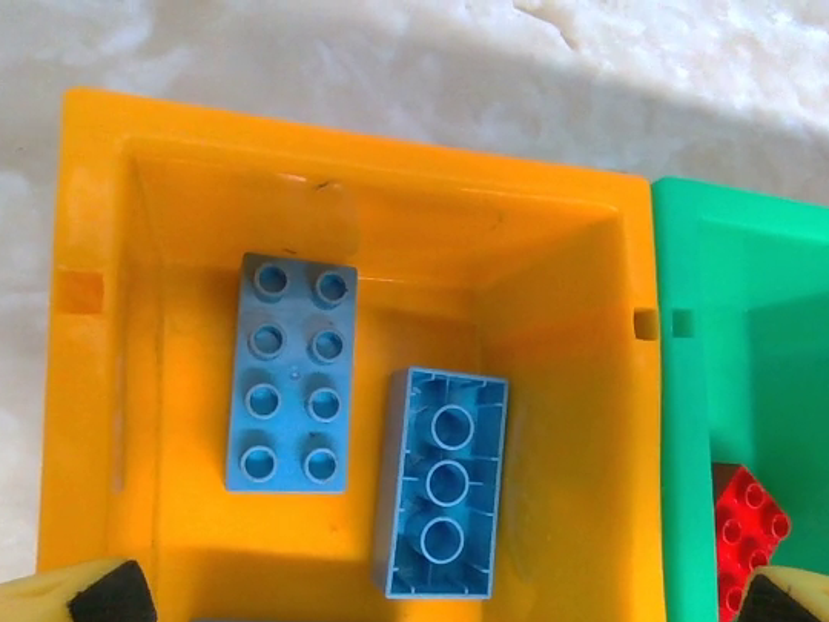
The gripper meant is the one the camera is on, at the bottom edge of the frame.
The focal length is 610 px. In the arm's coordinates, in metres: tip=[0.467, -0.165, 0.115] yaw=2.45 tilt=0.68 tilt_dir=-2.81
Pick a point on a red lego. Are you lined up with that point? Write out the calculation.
Red lego: pixel (745, 529)
Where the gripper would land if lowered vertically: (318, 521)
Gap right in the image ≈ 0.143 m
Gap up in the image ≈ -0.006 m
Image right, in the arm's axes = (cos(yaw), sin(yaw)) = (cos(2.45), sin(2.45)) = (-0.770, 0.638)
Image up, in the arm's axes = (-sin(yaw), cos(yaw)) = (-0.638, -0.770)
Move = gap right · image right + gap up · image up = 0.143 · (-0.770, 0.638) + (-0.006) · (-0.638, -0.770) = (-0.106, 0.096) m
Goal = tip + move = (0.467, -0.165) + (-0.106, 0.096) = (0.361, -0.069) m
Distance to move = √((-0.106)² + 0.096²) = 0.143 m
Lined up (within 0.02 m)? 0.143 ≥ 0.02, so no
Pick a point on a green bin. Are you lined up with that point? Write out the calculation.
Green bin: pixel (815, 354)
Where the gripper would land if lowered vertically: (318, 521)
Gap right in the image ≈ 0.170 m
Gap up in the image ≈ 0.055 m
Image right, in the arm's axes = (cos(yaw), sin(yaw)) = (cos(2.45), sin(2.45)) = (-0.770, 0.638)
Image up, in the arm's axes = (-sin(yaw), cos(yaw)) = (-0.638, -0.770)
Move = gap right · image right + gap up · image up = 0.170 · (-0.770, 0.638) + 0.055 · (-0.638, -0.770) = (-0.166, 0.066) m
Goal = tip + move = (0.467, -0.165) + (-0.166, 0.066) = (0.301, -0.099) m
Distance to move = √((-0.166)² + 0.066²) = 0.179 m
Lined up (within 0.02 m)? 0.179 ≥ 0.02, so no
